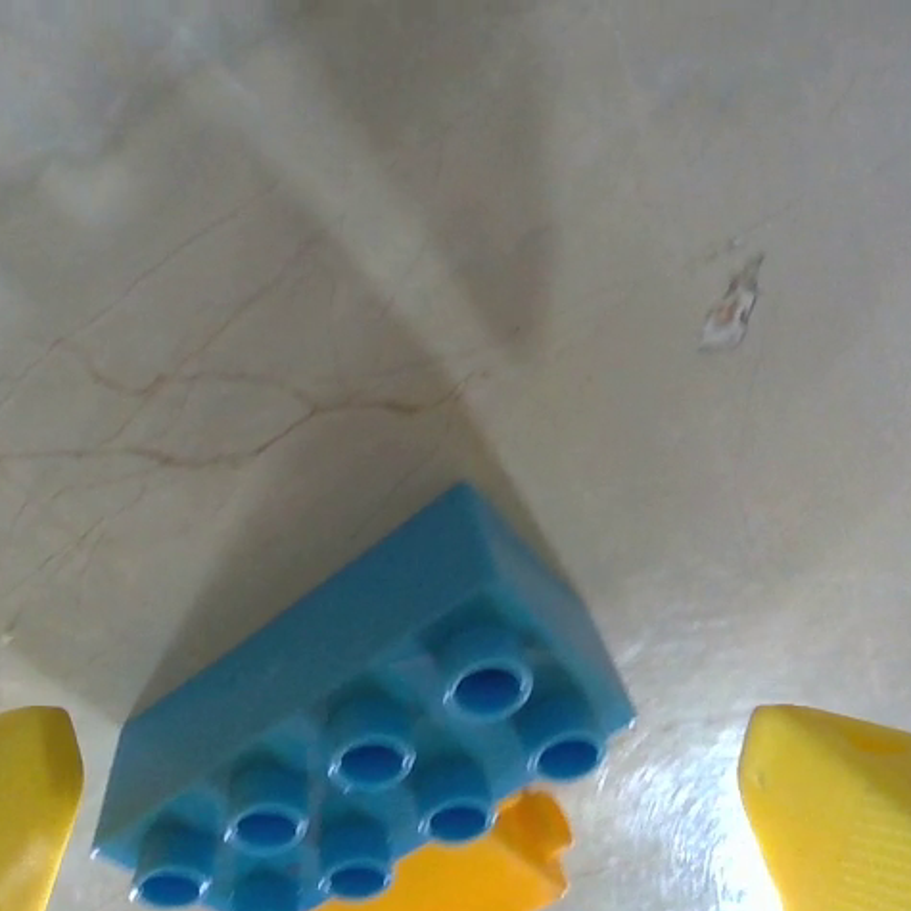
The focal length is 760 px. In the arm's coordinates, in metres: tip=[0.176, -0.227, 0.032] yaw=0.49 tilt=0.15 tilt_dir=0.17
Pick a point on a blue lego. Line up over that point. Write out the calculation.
Blue lego: at (365, 758)
Spot straight below the gripper: (409, 747)
Error right in the picture ≈ -0.005 m
Error up in the picture ≈ 0.005 m
Picture right, in the arm's axes = (cos(yaw), sin(yaw)) = (cos(0.49), sin(0.49)) = (0.882, 0.471)
Picture up, in the arm's axes = (-sin(yaw), cos(yaw)) = (-0.471, 0.882)
Move = error right × picture right + error up × picture up = -0.005 × (0.882, 0.471) + 0.005 × (-0.471, 0.882) = (-0.007, 0.002) m
New position = tip + move = (0.176, -0.227) + (-0.007, 0.002) = (0.169, -0.225) m
Distance to move = √((-0.007)² + 0.002²) = 0.007 m
Lined up to begin with (within 0.02 m)? 0.007 < 0.02, so yes
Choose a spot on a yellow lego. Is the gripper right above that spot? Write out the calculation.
Yellow lego: at (472, 873)
Spot straight below the gripper: (409, 747)
Error right in the picture ≈ 0.010 m
Error up in the picture ≈ -0.030 m
Picture right, in the arm's axes = (cos(yaw), sin(yaw)) = (cos(0.49), sin(0.49)) = (0.882, 0.471)
Picture up, in the arm's axes = (-sin(yaw), cos(yaw)) = (-0.471, 0.882)
Move = error right × picture right + error up × picture up = 0.010 × (0.882, 0.471) + (-0.030) × (-0.471, 0.882) = (0.023, -0.022) m
New position = tip + move = (0.176, -0.227) + (0.023, -0.022) = (0.199, -0.249) m
Distance to move = √(0.023² + (-0.022)²) = 0.032 m
Lined up (within 0.02 m)? 0.032 ≥ 0.02, so no
